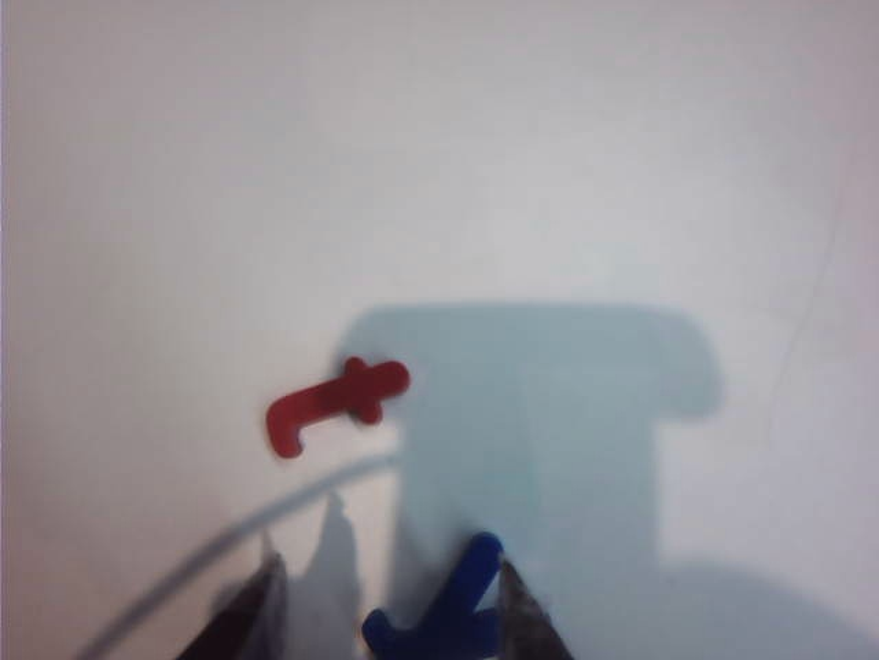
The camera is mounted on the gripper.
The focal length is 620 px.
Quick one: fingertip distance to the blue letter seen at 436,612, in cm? 4 centimeters.
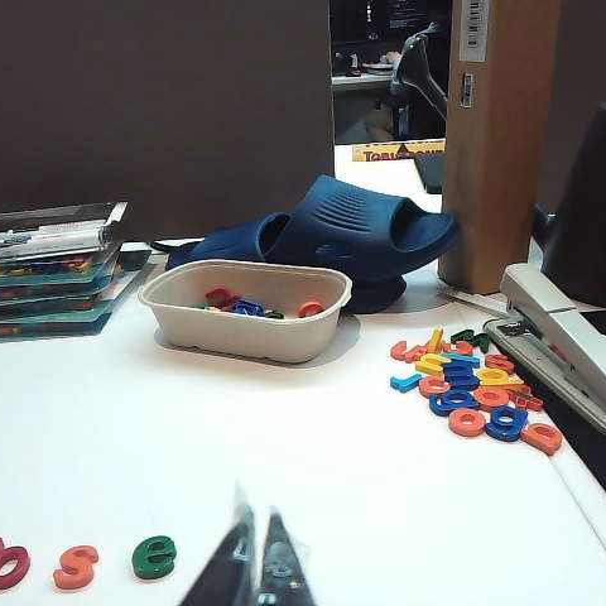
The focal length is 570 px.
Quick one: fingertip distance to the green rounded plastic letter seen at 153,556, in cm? 24 centimeters.
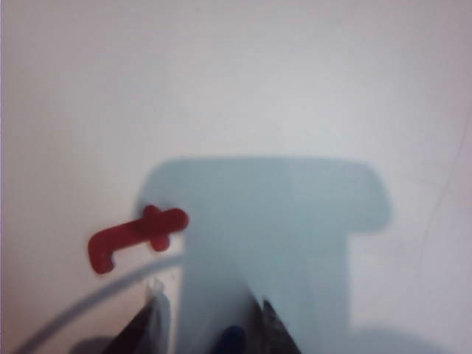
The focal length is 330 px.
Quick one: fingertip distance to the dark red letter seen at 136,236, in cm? 3 centimeters.
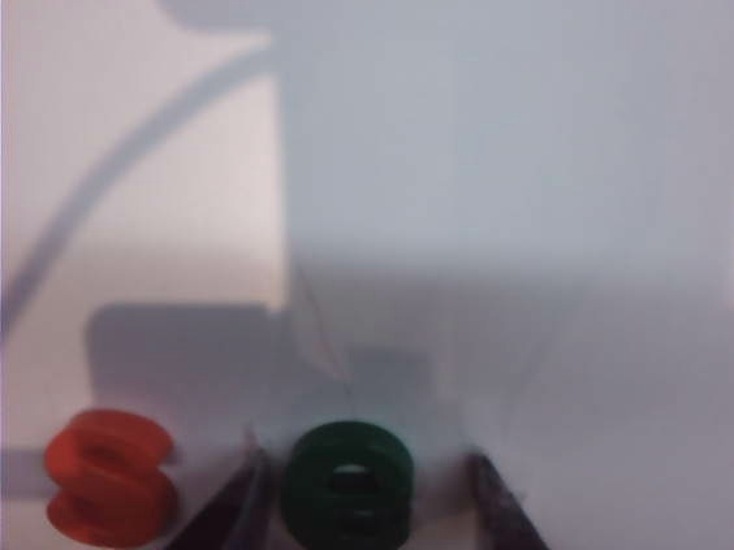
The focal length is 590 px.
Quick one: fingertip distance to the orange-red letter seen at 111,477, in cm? 4 centimeters.
